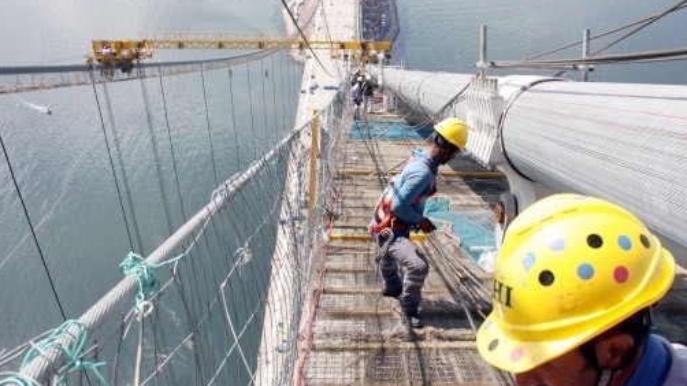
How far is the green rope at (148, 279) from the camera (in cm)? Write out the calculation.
Edge pixels: (119, 266), (176, 266)
Physical size ≈ 18.3 cm
Size in the image = 176 - 119 = 57 px
Focal length ≈ 520 px
Depth = focal length × physical size / size in the image = 520 × 18.3 / 57 = 166.9 cm
